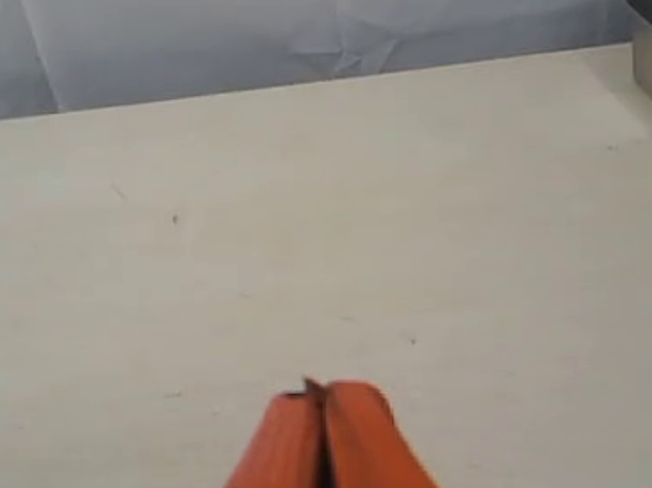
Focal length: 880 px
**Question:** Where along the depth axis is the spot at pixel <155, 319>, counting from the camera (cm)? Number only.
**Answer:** 45.2

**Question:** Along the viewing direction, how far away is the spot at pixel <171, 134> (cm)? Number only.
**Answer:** 63.3

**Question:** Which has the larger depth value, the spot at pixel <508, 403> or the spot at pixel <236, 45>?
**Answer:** spot at pixel <236, 45>

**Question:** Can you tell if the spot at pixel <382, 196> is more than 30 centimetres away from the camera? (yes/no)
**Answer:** Yes.

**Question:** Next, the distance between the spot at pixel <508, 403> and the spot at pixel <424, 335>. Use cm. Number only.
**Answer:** 5.7

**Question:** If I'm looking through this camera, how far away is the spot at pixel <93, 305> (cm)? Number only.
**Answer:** 46.8

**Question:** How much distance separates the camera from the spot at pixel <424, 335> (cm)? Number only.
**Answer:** 42.0

